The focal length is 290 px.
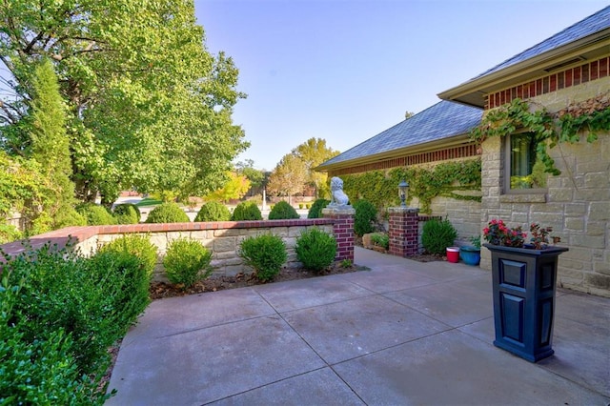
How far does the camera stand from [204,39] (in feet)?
39.8

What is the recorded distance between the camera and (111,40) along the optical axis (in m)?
6.60

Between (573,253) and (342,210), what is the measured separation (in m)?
3.75

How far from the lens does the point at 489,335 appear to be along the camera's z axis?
9.59 ft

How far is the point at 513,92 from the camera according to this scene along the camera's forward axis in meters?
5.27

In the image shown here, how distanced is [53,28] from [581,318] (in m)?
10.7

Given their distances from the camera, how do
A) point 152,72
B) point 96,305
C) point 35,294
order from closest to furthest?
1. point 35,294
2. point 96,305
3. point 152,72

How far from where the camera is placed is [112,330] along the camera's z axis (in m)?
2.06

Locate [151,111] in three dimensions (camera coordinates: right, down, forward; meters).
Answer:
(-3.89, -2.32, 7.31)

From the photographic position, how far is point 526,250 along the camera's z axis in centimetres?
247

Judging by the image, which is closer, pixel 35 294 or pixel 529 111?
pixel 35 294

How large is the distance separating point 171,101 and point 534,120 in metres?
7.98

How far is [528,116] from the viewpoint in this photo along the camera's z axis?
4.89 meters

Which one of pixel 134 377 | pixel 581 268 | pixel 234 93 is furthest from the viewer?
pixel 234 93

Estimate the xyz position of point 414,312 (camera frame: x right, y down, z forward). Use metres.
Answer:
(1.34, 1.34, 3.55)

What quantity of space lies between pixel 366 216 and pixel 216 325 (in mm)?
7050

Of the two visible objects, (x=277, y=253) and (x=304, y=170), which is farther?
(x=304, y=170)

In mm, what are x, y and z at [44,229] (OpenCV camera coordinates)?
(-5709, 574, 6332)

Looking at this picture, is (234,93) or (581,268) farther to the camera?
(234,93)

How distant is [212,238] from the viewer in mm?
4844

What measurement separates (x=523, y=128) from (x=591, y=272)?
2532mm

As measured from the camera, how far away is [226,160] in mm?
13945

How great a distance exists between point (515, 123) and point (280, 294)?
5051mm
